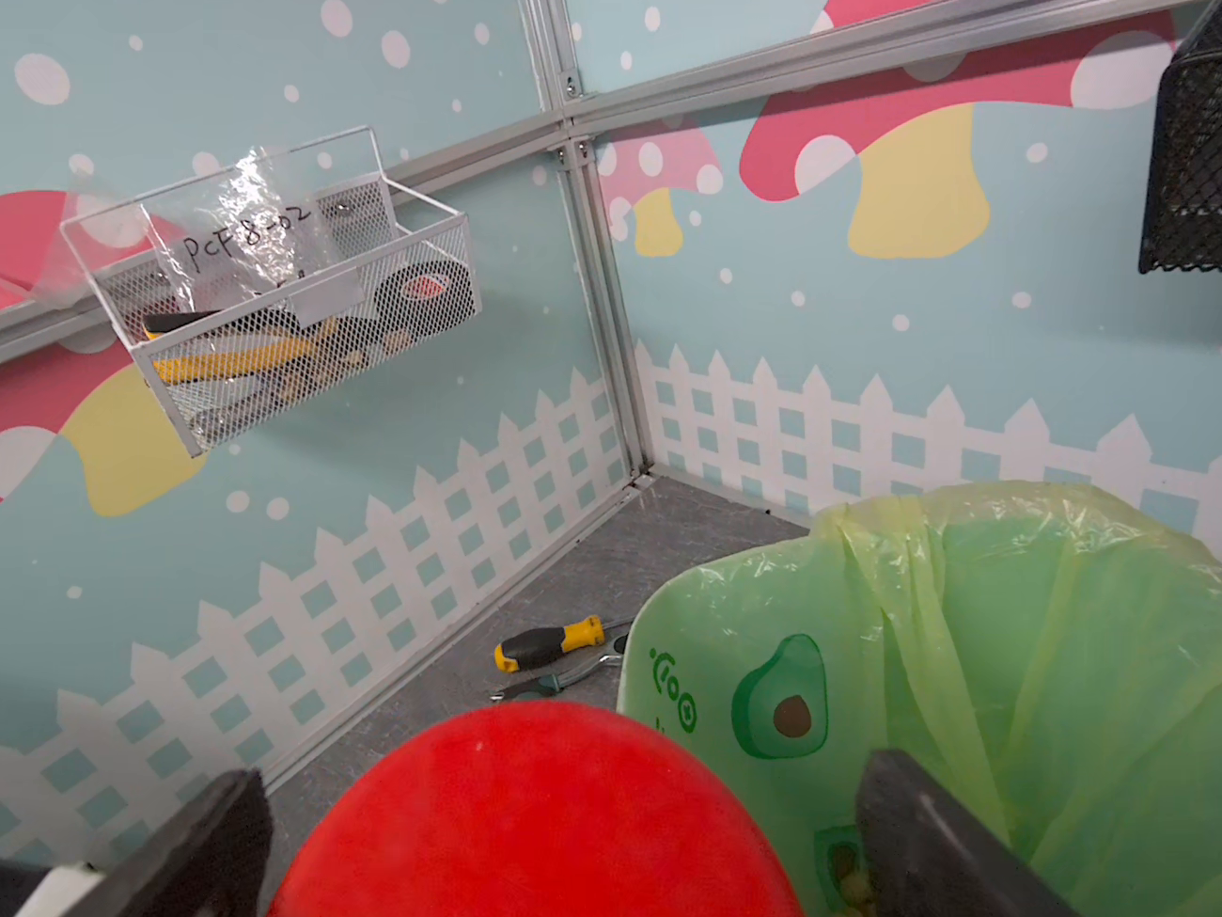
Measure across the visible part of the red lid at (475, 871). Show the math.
Physical span ≈ 6.1 cm
Opposite edges: (289, 871), (781, 871)
Apparent span = 781 − 289 = 492 px
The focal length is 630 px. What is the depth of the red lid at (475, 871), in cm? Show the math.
Distance from the camera = focal length × physical span / apparent span = 630 × 6.1 / 492 = 7.8 cm
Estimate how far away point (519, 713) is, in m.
0.093
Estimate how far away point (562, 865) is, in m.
0.075
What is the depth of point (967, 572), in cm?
27.4
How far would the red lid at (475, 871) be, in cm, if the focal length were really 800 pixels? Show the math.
Distance from the camera = focal length × physical span / apparent span = 800 × 6.1 / 492 = 9.9 cm
